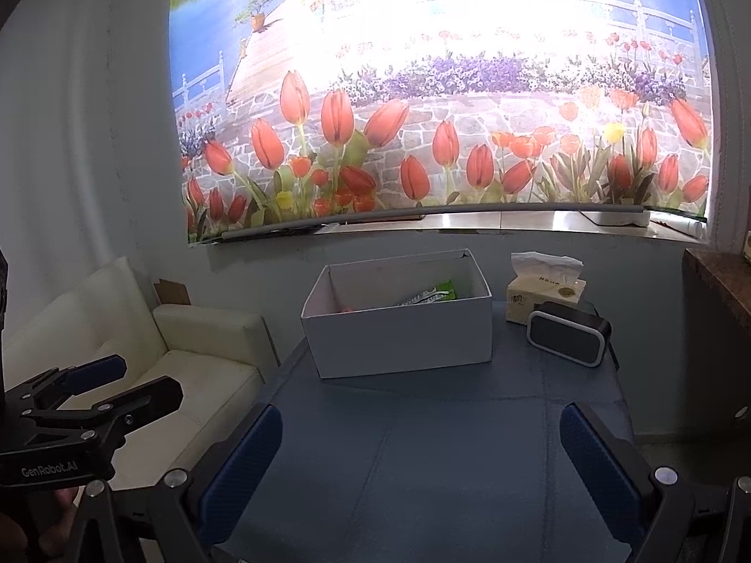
Q1. Sweeping your eyes across from the left edge, would the cream tissue pack be seen after or before the midpoint?
A1. After.

Q2. Which side should I shove the cream tissue pack from, right or left, so it slides out of the frame across the closer side edge?
A2. Left.

